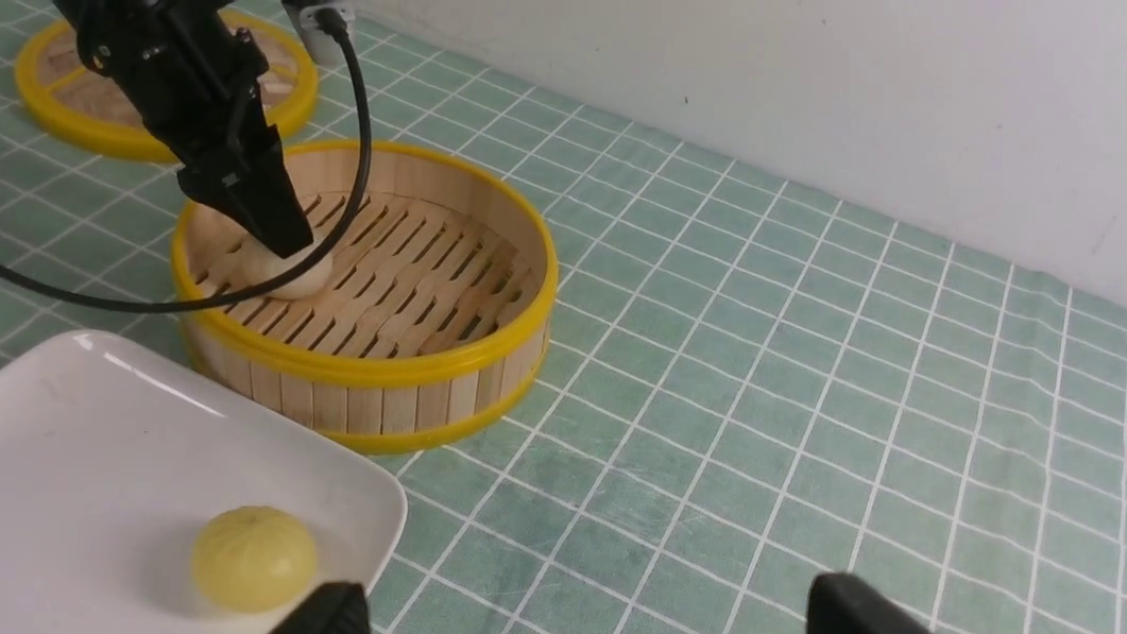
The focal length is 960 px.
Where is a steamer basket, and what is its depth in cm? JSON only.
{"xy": [354, 383], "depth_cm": 50.7}
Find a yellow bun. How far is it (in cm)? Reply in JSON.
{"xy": [255, 559], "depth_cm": 43.7}
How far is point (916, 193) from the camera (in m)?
0.792
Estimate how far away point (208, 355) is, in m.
0.540
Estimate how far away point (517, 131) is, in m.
0.826
